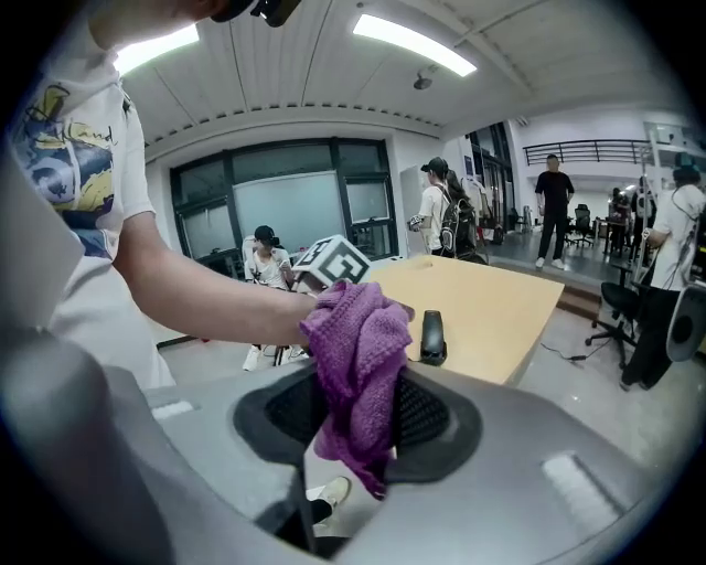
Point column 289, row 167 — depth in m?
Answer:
2.05 m
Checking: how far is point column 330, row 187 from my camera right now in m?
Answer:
2.31 m
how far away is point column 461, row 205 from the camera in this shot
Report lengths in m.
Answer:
1.10 m
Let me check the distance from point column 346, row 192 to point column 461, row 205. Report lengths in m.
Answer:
1.81 m
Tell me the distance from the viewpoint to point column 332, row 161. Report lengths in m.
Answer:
2.25 m
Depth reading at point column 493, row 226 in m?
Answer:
3.18 m
